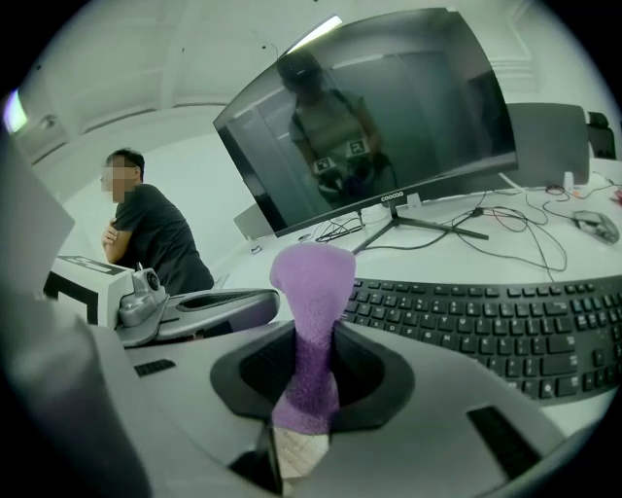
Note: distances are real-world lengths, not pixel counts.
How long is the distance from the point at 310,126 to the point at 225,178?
2.035 m

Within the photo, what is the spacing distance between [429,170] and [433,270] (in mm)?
181

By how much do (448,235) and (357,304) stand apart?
24.5 centimetres

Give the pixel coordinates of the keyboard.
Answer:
(505, 326)

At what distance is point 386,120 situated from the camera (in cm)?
19.0

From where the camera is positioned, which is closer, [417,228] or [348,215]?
[417,228]

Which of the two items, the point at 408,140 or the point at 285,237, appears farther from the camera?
the point at 285,237

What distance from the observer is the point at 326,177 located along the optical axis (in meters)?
0.281

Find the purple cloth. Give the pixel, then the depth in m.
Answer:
(310, 330), 0.092 m

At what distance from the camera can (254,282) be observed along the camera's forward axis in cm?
47.4

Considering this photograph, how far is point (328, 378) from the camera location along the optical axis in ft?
0.285

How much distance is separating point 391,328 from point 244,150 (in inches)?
16.99

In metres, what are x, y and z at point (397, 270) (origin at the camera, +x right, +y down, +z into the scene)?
(0.150, 0.038, 0.240)

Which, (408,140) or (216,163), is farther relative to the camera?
(216,163)

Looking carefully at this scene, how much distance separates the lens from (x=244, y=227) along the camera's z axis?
46.65 inches

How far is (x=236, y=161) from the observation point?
309mm

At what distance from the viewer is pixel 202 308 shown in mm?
92

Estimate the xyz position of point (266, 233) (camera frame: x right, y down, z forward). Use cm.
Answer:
(-34.0, -11.1, 102.4)

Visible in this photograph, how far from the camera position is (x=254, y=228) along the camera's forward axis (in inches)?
43.02
